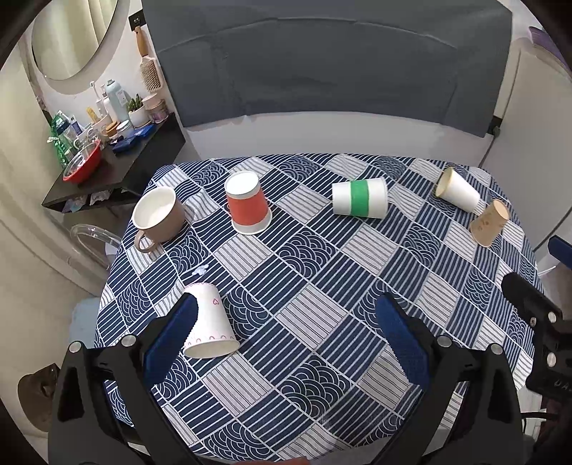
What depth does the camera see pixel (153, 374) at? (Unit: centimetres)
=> approximately 6.1 centimetres
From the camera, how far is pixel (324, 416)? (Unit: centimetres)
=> approximately 20.9 centimetres
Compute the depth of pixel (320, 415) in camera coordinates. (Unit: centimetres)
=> approximately 21.1 centimetres
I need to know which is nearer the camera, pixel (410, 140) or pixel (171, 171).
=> pixel (171, 171)
